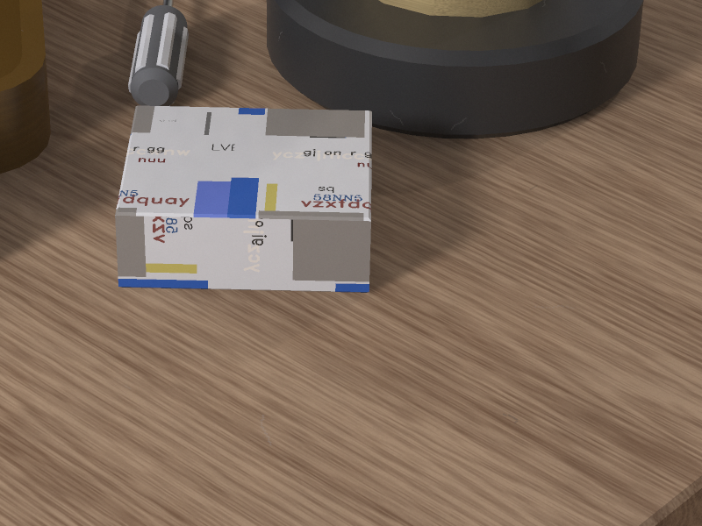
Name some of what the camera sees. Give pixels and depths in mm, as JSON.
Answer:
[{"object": "screwdriver", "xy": [159, 56], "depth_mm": 774}]

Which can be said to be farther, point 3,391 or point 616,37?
point 616,37

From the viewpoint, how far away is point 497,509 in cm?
59.8

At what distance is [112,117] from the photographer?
0.773 meters

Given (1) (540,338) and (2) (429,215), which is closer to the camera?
(1) (540,338)

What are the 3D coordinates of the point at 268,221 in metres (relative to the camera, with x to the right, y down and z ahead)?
(-0.025, -0.013, 0.669)

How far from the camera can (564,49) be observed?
75.3cm

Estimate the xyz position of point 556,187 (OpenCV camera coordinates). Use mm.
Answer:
(70, -26, 739)

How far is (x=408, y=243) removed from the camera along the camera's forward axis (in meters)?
0.708

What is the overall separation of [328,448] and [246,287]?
83 mm

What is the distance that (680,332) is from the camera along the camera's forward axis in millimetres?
669

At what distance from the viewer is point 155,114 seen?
71.9 cm

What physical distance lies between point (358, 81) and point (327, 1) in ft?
0.116

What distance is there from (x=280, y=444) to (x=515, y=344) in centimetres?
8.6

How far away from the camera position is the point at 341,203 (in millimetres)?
675

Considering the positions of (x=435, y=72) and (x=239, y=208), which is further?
(x=435, y=72)

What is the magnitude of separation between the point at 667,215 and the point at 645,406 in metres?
0.107

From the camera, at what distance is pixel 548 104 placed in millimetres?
761
